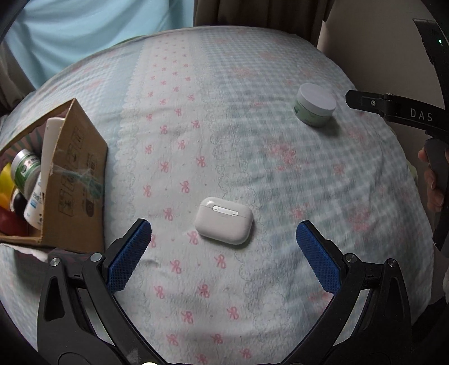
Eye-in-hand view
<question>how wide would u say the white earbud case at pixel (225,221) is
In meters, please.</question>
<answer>0.058 m</answer>
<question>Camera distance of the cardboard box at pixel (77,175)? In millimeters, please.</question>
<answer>135 mm</answer>
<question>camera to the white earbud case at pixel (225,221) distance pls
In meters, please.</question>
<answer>0.175 m</answer>
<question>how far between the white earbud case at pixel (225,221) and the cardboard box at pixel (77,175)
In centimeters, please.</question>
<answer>16.9 cm</answer>
